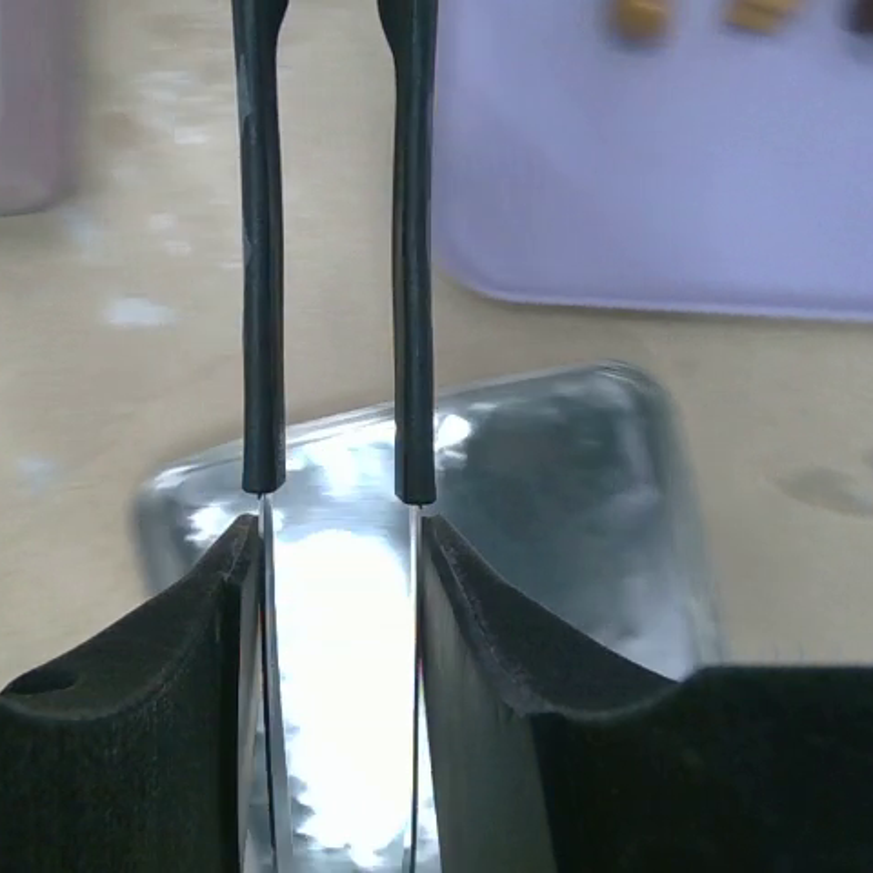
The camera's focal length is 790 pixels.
Could you check whether the gripper is right or left of the lilac tray near (804, 173) in this image?
Left.
Would going 2.8 in forward leave the gripper's fingertips short of the lilac tray near (804, 173)?
Yes.
